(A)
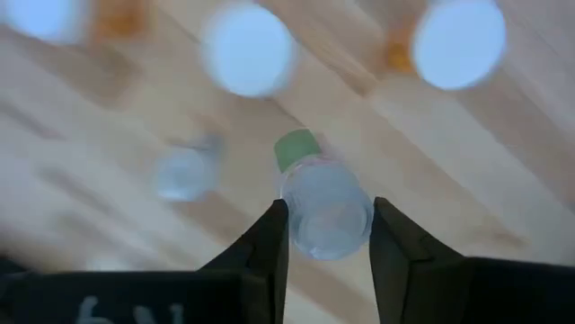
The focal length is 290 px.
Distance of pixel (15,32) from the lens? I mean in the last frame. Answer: It's 21.6 cm away.
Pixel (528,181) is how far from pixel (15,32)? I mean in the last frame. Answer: Roughly 42.4 cm.
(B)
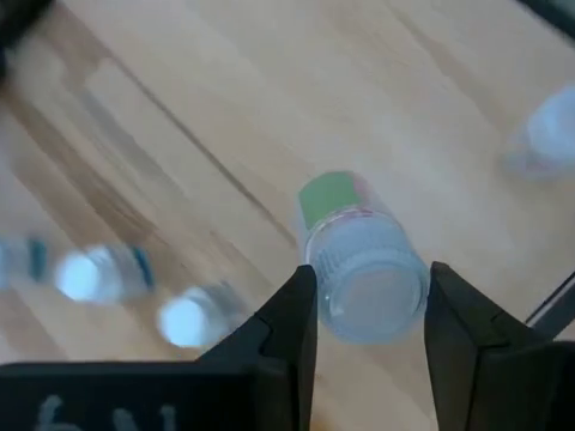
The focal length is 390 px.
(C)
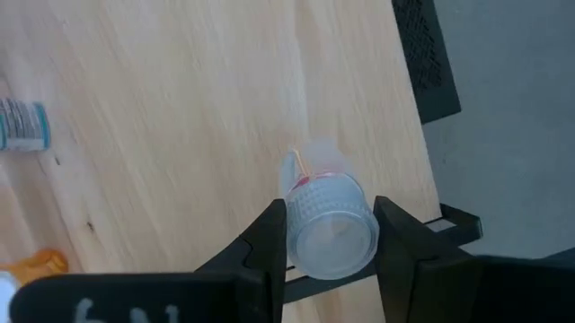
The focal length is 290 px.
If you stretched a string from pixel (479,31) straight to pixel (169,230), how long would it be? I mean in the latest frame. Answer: About 126.8 cm, straight-line.
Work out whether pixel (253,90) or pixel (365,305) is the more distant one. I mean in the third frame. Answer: Pixel (365,305) is the more distant one.
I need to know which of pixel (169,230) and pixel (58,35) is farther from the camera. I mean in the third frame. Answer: The farther one is pixel (58,35).
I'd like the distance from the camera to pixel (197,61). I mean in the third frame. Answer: Maybe 16.5 cm.
